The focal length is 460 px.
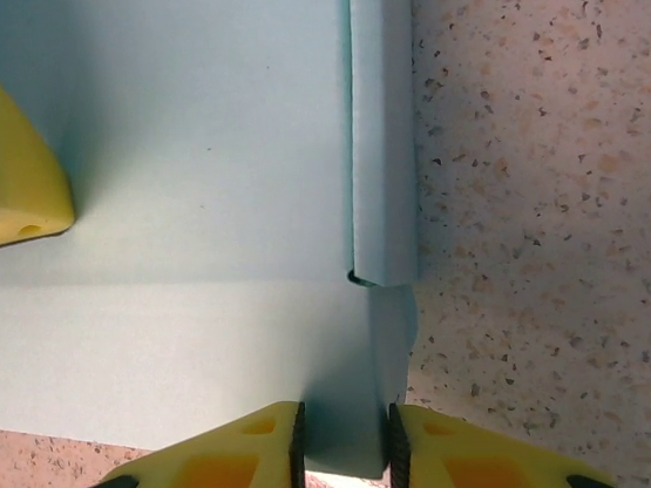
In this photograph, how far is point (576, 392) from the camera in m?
0.105

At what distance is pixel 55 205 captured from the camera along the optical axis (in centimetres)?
10.7

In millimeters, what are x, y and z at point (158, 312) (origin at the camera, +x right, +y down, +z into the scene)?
(-40, 16, 111)

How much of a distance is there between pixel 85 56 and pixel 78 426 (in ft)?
0.315

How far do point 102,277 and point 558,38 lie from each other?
128 millimetres

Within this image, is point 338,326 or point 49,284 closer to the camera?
point 338,326

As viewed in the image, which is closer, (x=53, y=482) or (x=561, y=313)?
(x=561, y=313)

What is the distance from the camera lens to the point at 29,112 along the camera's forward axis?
0.127 m

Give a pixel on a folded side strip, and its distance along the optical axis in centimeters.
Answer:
(382, 124), 9.2 centimeters

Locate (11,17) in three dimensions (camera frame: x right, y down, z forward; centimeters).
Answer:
(-8.7, -6.3, 13.1)

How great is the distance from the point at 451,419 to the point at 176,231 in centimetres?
7.3

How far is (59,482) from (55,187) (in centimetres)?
12.7

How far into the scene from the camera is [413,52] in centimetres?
12.6

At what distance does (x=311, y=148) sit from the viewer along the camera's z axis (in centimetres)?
9.7

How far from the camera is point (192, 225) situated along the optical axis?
0.107 m

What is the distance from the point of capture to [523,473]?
0.062m

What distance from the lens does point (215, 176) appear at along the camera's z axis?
0.346 ft

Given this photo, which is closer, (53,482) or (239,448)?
(239,448)
